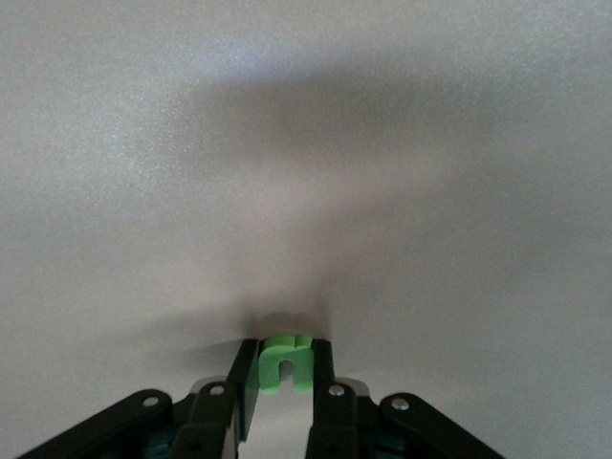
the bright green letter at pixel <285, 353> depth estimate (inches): 5.9
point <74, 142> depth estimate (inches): 5.1
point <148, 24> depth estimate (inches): 4.7
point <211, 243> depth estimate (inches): 5.6
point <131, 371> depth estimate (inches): 6.3
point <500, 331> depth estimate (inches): 6.2
